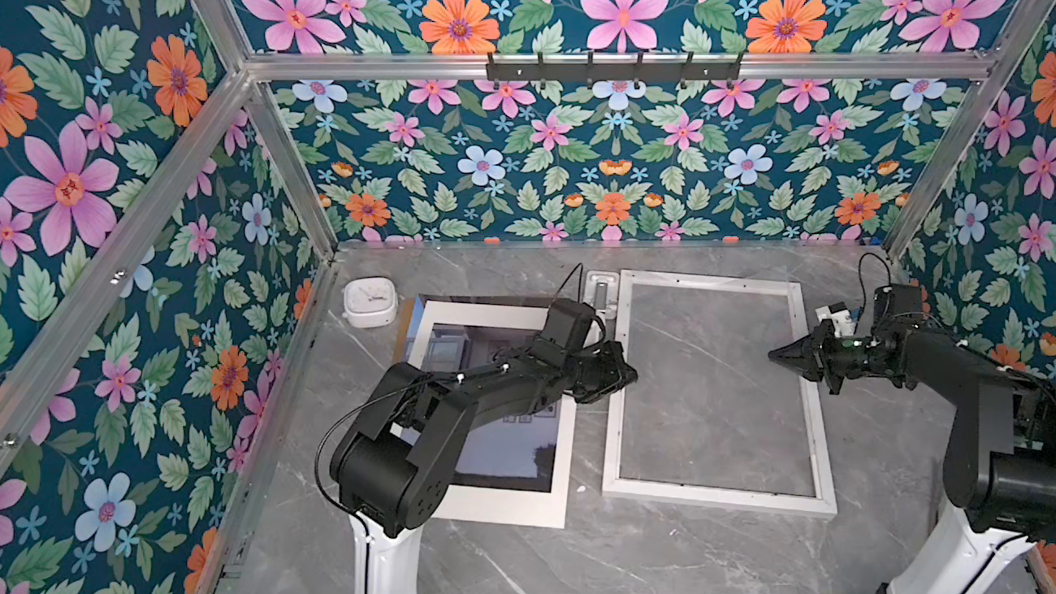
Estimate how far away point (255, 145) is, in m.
1.017
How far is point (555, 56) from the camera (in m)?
0.956
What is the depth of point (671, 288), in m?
1.136
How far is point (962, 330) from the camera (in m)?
1.060
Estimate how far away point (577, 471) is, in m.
0.920
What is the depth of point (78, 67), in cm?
66.6
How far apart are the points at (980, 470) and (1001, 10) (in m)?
0.750
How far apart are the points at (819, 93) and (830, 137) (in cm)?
9.9
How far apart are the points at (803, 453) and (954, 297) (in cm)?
43.1
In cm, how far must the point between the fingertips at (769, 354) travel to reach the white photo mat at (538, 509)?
43.5
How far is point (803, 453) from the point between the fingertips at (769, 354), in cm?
16.2
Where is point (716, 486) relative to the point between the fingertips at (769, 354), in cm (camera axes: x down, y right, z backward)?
19.9, -9.2, 3.3
